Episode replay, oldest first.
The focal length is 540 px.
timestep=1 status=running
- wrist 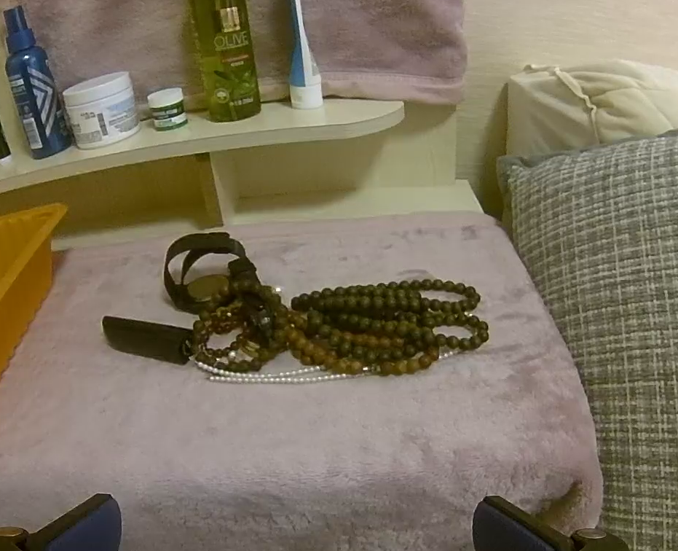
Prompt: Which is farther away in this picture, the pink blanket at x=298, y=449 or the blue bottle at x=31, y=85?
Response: The blue bottle is the farther one.

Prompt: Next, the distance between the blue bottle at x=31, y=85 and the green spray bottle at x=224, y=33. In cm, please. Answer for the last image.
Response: Roughly 18.1 centimeters in a straight line.

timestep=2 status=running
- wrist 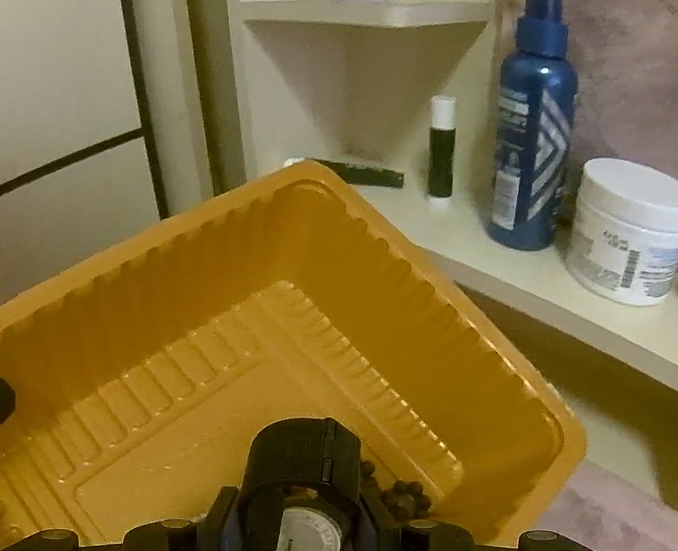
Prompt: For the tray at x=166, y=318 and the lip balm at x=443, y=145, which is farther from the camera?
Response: The lip balm, I'd say.

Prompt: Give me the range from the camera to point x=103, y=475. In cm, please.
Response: Somewhere near 20.5 centimeters.

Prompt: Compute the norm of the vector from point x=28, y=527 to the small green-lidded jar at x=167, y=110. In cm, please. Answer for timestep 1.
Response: ~35.2 centimeters

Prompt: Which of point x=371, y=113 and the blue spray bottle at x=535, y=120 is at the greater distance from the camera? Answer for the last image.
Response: Point x=371, y=113 is the farther one.

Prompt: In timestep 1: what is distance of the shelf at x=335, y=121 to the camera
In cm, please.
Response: The camera is 43.4 centimeters from the shelf at x=335, y=121.

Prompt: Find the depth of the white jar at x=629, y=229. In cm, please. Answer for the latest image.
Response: Estimated at 23.2 centimeters.

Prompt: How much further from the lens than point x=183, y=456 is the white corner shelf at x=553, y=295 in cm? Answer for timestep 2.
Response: Close to 3.7 centimeters.

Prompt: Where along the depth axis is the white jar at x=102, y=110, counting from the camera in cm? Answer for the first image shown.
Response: Somewhere near 42.8 centimeters.

